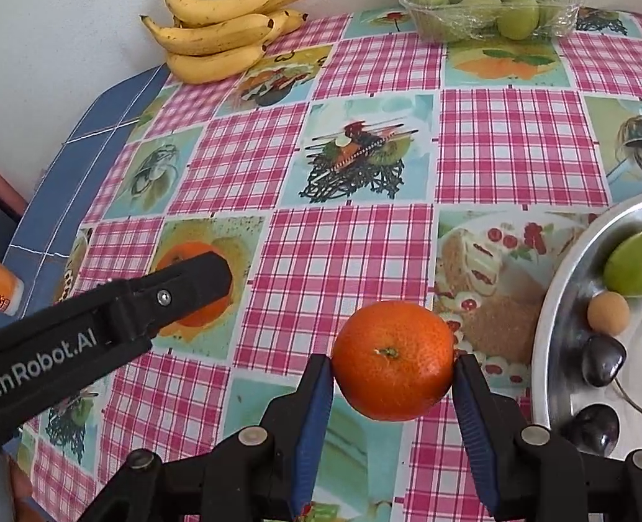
From the lens, pixel (x=438, y=239) is about 0.235 m away.
Along the camera's viewing axis, pixel (x=259, y=282) is 0.272 m out.
From where the picture was taken, pixel (x=334, y=424) is about 0.205 m away.
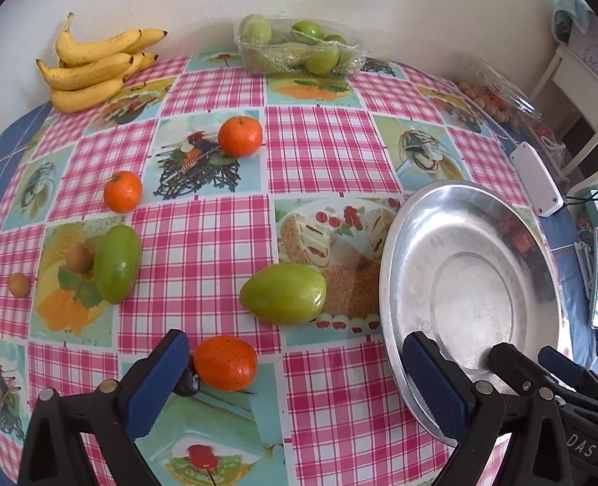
From the lens, pixel (x=381, y=374) is about 0.159 m away.
Along the camera's viewing axis, pixel (x=503, y=189) is 0.265 m out.
From where the picture was taken, pixel (x=170, y=182) is about 0.209 m away.
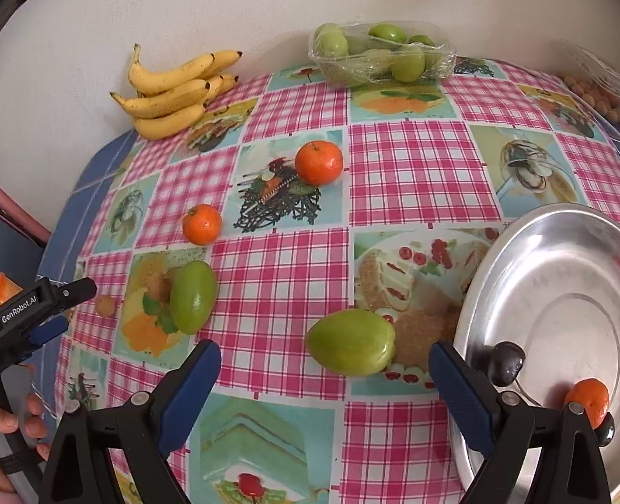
From the lens, pixel (x=217, y=54) is about 0.326 m away.
Along the camera's viewing axis, pixel (x=453, y=197) is 0.192 m out.
From where the picture was taken, pixel (x=249, y=105) is about 0.342 m away.
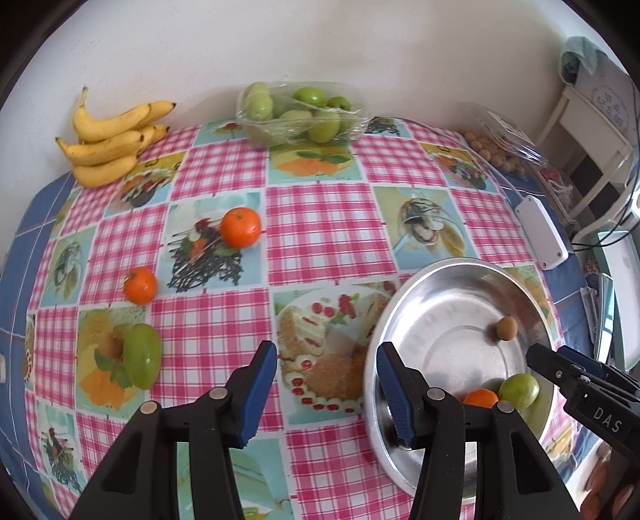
From the lens, pixel (x=451, y=90) is about 0.320 m away.
Along the camera's viewing axis, pixel (x=289, y=409) is 0.177 m out.
From where the picture was taken, pixel (x=390, y=351) is about 0.106 m away.
